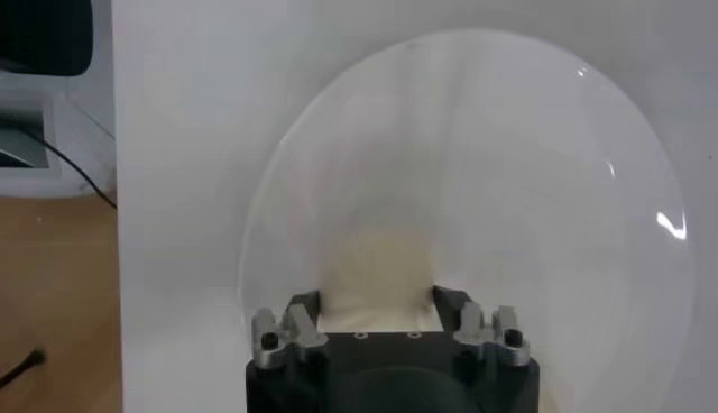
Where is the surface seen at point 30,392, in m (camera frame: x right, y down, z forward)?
(-0.796, 0.430, 0.883)

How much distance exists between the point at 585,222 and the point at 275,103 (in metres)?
0.235

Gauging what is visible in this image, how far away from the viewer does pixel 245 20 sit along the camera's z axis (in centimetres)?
23.6

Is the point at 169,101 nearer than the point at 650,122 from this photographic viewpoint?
Yes

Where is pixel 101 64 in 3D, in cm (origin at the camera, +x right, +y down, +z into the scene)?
(-48.1, -27.4, 67.5)

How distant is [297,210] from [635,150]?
240 mm

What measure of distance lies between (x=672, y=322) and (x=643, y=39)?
0.715 ft

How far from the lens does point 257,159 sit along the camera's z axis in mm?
239

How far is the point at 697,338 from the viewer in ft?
0.970

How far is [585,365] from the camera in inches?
10.79

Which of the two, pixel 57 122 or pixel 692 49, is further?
pixel 57 122

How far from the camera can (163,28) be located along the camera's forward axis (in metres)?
0.229

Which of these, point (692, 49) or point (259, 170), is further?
point (692, 49)

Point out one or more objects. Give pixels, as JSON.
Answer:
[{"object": "bun", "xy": [376, 269]}]

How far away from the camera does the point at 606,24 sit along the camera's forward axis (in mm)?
277

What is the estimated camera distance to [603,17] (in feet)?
0.907

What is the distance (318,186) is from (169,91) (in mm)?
110

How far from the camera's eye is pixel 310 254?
0.237 meters
